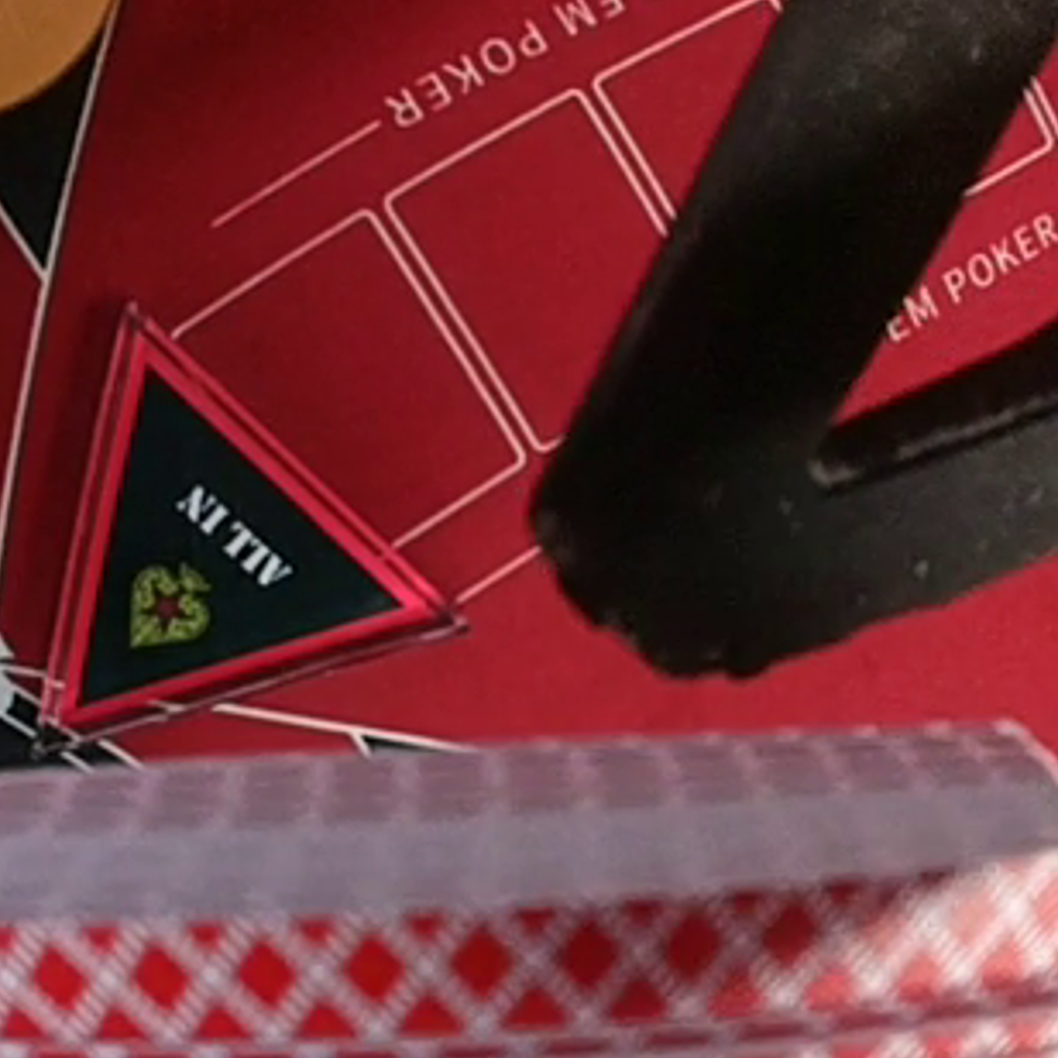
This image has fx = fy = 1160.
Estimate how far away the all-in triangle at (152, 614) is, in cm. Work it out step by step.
True size ≈ 5.5 cm
Endpoints: (50, 722), (298, 460)
Apparent size = √((298 − 50)² + (722 − 460)²) = 361 px
Depth = focal length × true size / apparent size = 1160 × 5.5 / 361 = 17.7 cm
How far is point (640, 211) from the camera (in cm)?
16.7
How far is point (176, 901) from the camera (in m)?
0.039
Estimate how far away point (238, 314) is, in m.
0.163
